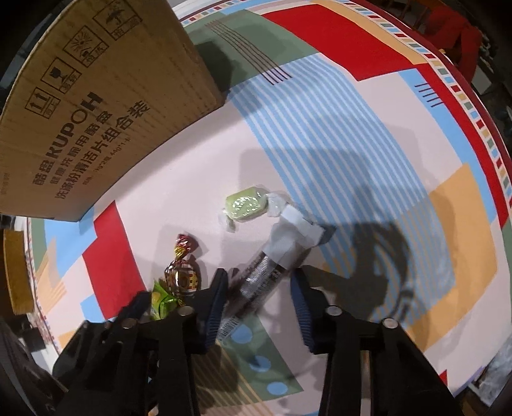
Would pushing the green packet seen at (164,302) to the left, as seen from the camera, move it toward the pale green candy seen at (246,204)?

no

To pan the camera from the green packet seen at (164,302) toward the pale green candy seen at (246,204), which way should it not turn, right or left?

left

